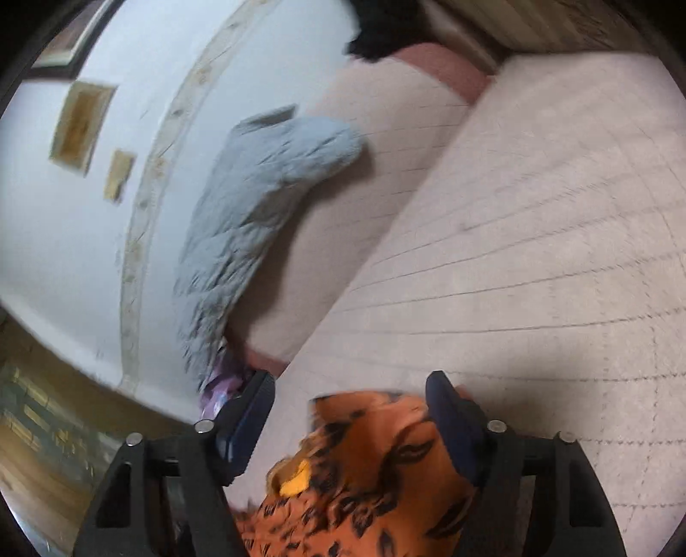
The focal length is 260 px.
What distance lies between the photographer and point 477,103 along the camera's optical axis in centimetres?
29.3

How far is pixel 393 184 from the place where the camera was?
364mm

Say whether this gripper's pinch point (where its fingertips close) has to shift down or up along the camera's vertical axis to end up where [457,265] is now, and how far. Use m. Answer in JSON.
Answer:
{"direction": "up", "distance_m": 0.070}

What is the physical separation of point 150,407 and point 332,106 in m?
1.416

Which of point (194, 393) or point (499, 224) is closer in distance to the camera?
point (499, 224)

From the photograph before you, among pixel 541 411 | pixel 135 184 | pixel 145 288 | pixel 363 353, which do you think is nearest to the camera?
pixel 541 411

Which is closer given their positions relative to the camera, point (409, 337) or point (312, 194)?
point (409, 337)

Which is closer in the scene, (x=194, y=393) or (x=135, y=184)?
(x=135, y=184)

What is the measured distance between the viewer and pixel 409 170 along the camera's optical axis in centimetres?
35.3

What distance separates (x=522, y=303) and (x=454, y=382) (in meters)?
0.077

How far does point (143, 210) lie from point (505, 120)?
0.902 metres

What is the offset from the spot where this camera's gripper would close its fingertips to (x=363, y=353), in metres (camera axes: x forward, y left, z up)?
(0.173, -0.018, -0.024)

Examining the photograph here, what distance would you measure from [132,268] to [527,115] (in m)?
1.081

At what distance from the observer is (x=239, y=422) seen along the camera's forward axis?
7.5cm

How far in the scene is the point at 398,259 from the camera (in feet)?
1.079

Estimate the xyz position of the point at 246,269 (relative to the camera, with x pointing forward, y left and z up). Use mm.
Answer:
(388, 157, 50)

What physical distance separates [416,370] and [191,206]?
0.724m

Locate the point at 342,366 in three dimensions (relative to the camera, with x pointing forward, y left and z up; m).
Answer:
(0.328, 0.006, -0.083)

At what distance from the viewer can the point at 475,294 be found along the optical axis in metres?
0.197

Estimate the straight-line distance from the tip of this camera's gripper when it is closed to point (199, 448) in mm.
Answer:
83

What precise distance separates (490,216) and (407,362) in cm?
15.8

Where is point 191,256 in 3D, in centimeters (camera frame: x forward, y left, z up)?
(40.5, 27.8, 8.0)

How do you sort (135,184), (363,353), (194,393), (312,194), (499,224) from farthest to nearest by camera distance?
(194,393) → (135,184) → (312,194) → (363,353) → (499,224)

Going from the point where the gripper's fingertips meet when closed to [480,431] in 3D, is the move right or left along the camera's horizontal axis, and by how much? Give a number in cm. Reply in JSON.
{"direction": "right", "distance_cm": 4.1}

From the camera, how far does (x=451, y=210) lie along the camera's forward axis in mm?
268

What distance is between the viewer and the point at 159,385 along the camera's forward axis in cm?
101.5

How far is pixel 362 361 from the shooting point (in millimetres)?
297
